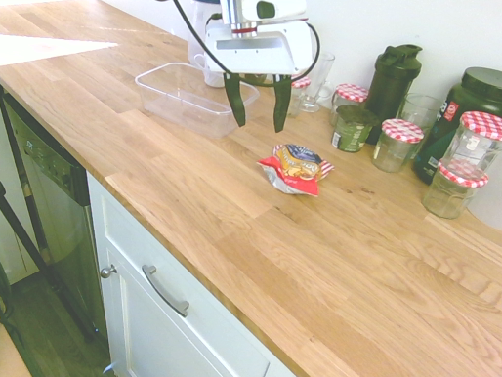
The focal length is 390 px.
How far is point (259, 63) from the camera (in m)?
0.602
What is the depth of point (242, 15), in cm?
56.3
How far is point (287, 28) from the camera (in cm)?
53.5
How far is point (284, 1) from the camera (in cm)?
53.2
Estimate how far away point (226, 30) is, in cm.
62.6
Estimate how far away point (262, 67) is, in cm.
60.1
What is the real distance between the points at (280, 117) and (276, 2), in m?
0.172
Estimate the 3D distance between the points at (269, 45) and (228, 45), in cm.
8.6
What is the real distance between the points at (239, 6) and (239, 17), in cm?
1.5
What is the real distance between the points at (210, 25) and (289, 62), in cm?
18.4
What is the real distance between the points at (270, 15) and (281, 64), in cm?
7.2
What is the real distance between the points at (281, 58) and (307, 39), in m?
0.043
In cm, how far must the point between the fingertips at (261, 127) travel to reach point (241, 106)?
5.3
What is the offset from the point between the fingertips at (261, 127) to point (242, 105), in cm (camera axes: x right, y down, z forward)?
-3.1, -4.0, 1.5
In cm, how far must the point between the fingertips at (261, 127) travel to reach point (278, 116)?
5.7
